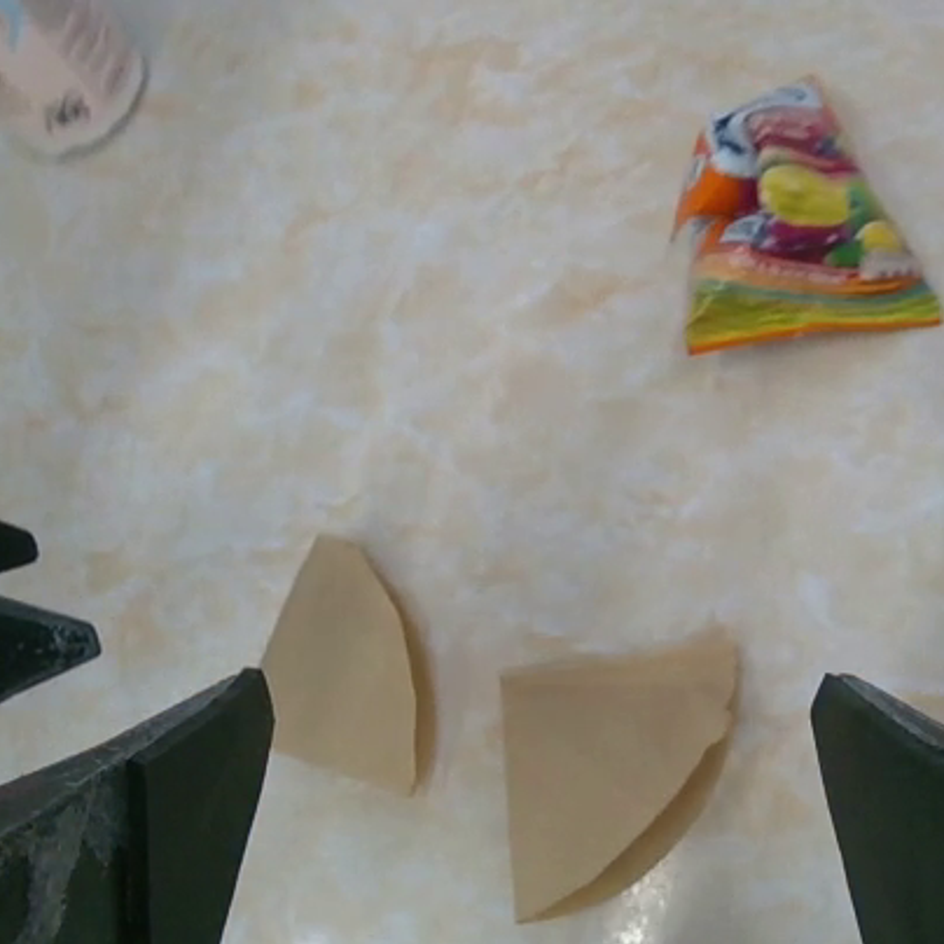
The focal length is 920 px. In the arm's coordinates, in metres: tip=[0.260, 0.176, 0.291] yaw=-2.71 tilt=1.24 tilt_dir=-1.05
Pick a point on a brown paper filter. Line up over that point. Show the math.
Brown paper filter: pixel (615, 741)
Spot straight below the gripper: (702, 833)
Gap right in the image: about -0.033 m
Gap up in the image: about 0.037 m
Image right, in the arm's axes = (cos(yaw), sin(yaw)) = (cos(-2.71), sin(-2.71)) = (-0.908, -0.418)
Image up, in the arm's axes = (-sin(yaw), cos(yaw)) = (0.418, -0.908)
Move = gap right * image right + gap up * image up = -0.033 * (-0.908, -0.418) + 0.037 * (0.418, -0.908) = (0.045, -0.020) m
New position = tip + move = (0.260, 0.176) + (0.045, -0.020) = (0.305, 0.156) m
Distance to move = sqrt(0.045^2 + (-0.020)^2) = 0.049 m
Lined up already (within 0.02 m)? 0.049 >= 0.02, so no
